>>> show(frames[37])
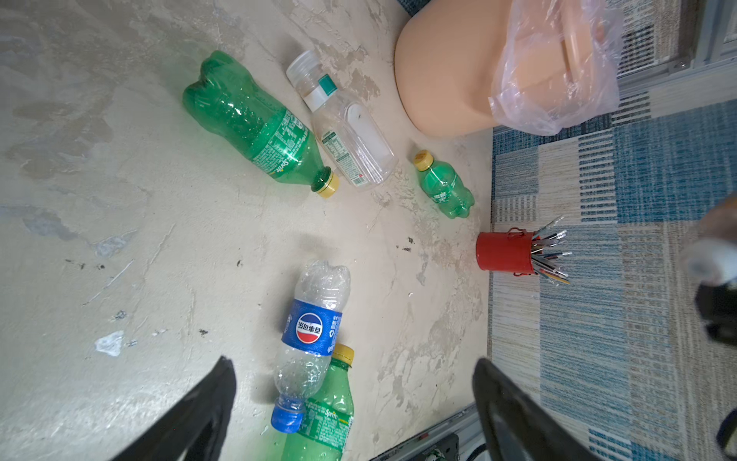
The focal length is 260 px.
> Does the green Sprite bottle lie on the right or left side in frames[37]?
left
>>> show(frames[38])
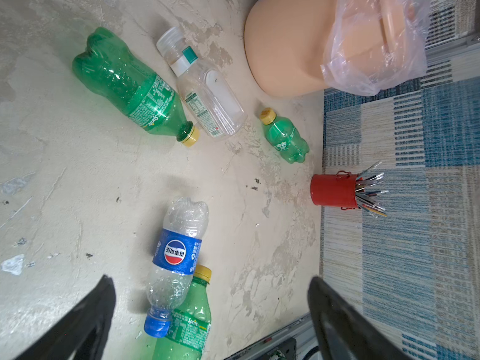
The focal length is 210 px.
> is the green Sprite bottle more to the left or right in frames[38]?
left
